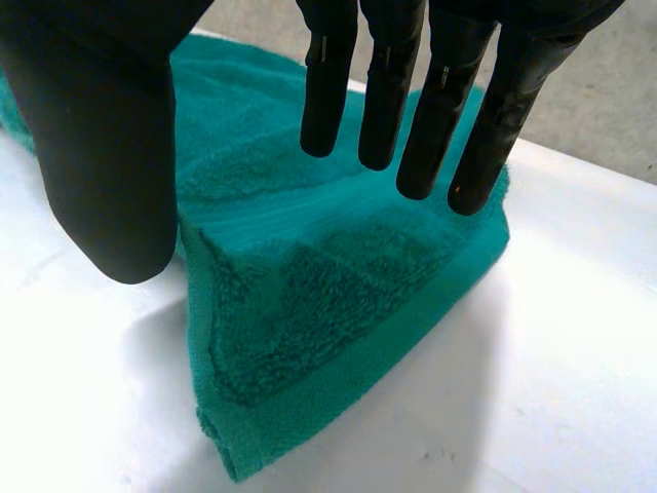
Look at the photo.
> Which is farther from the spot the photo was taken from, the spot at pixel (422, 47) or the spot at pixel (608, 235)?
the spot at pixel (422, 47)
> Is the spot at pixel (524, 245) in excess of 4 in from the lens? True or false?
true
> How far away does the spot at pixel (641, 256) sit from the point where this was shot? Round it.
11 in
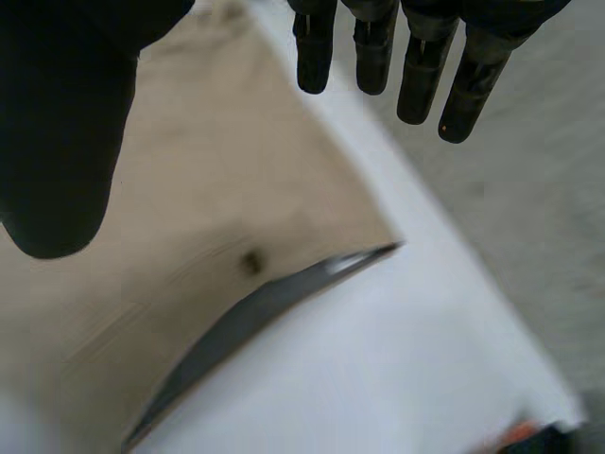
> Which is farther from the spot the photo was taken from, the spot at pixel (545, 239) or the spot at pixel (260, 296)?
the spot at pixel (545, 239)
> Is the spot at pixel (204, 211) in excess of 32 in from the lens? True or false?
false
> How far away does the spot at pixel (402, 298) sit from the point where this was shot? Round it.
18 in
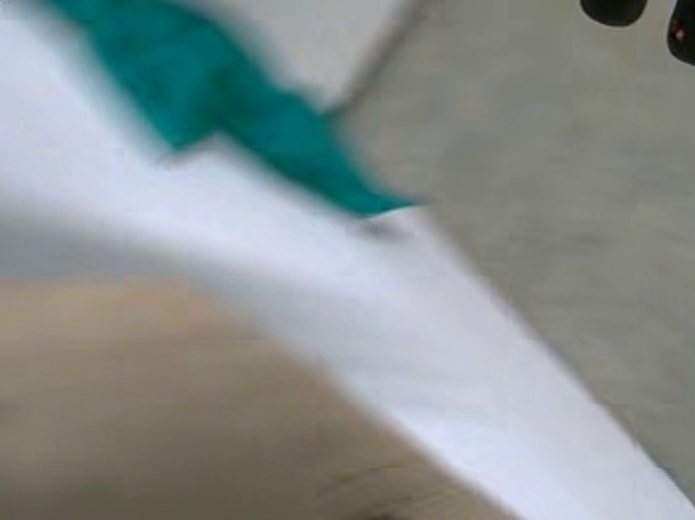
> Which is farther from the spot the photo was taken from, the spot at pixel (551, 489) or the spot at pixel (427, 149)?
the spot at pixel (427, 149)
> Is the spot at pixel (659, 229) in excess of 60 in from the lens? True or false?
false
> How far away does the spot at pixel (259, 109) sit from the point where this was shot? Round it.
24 in
